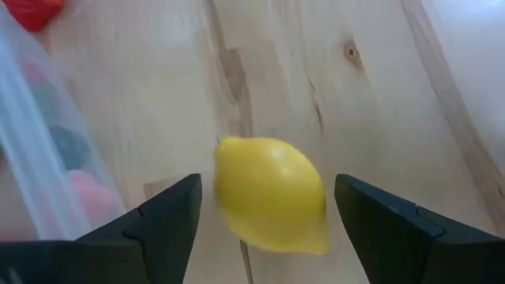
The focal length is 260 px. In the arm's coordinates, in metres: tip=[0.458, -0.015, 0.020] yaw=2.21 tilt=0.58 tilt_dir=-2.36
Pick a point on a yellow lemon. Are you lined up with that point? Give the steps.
Yellow lemon: pixel (272, 196)
Going straight down, the gripper lands at: (276, 185)
Offset right in the image: about -0.001 m
Offset up in the image: about -0.004 m
Image right, in the arm's axes = (cos(yaw), sin(yaw)) = (cos(2.21), sin(2.21)) = (-0.597, 0.803)
Image up, in the arm's axes = (-sin(yaw), cos(yaw)) = (-0.803, -0.597)
Move = offset right * image right + offset up * image up = -0.001 * (-0.597, 0.803) + (-0.004) * (-0.803, -0.597) = (0.004, 0.002) m
Goal = tip + move = (0.458, -0.015) + (0.004, 0.002) = (0.462, -0.013) m
Distance to move = sqrt(0.004^2 + 0.002^2) = 0.004 m
Lined up (within 0.02 m)? 0.004 < 0.02, so yes
